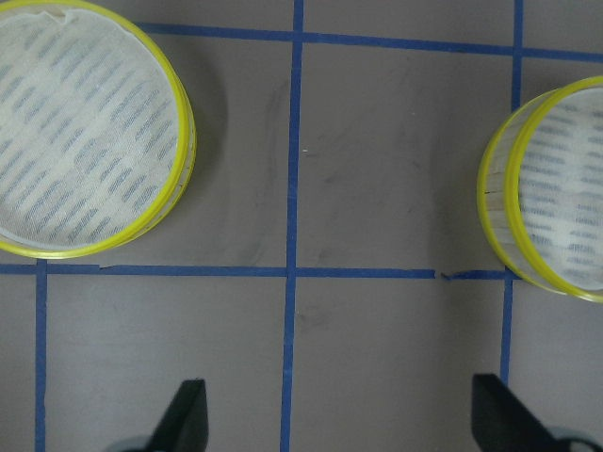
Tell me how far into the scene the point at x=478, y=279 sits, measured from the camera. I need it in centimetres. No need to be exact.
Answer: 47
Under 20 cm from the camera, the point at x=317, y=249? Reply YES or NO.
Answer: NO
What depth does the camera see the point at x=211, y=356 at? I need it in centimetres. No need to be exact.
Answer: 44
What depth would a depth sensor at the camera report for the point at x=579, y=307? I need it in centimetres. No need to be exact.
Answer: 48
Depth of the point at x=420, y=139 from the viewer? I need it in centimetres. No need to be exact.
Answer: 45
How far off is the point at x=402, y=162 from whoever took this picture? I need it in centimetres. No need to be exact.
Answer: 45
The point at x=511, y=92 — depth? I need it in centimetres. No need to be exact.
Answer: 46
